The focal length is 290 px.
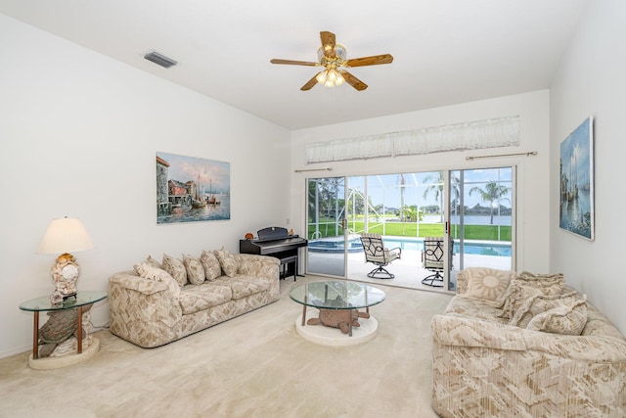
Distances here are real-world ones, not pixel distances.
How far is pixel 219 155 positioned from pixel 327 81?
8.43ft

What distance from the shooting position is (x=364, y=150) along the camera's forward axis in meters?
5.65

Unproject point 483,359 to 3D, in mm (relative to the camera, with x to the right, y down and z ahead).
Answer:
(1028, 907, 1766)

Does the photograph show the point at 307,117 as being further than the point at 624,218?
Yes

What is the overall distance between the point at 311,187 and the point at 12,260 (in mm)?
4681

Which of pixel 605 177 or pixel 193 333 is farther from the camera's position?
pixel 193 333

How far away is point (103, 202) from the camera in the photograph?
11.0 ft

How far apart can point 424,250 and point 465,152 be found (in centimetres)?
191

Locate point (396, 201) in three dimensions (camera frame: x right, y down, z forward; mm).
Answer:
(2898, -271, 10156)

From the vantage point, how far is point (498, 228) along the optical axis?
15.6 feet

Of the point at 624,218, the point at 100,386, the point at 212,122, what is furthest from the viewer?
the point at 212,122

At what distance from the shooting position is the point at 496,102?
455cm

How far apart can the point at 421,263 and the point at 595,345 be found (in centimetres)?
634

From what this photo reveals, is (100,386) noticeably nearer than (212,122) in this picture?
Yes

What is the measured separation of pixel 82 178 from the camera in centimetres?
318

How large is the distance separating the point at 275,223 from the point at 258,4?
4083 millimetres

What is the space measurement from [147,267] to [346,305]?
7.19 feet

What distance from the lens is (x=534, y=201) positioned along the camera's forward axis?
4.31m

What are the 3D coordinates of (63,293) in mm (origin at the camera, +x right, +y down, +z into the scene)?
(-2325, 783, 2727)

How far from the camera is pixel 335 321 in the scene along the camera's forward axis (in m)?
3.21

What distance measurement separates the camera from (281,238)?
558 centimetres

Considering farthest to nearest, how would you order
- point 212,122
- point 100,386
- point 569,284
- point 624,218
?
1. point 212,122
2. point 569,284
3. point 100,386
4. point 624,218

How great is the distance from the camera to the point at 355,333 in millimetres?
3111
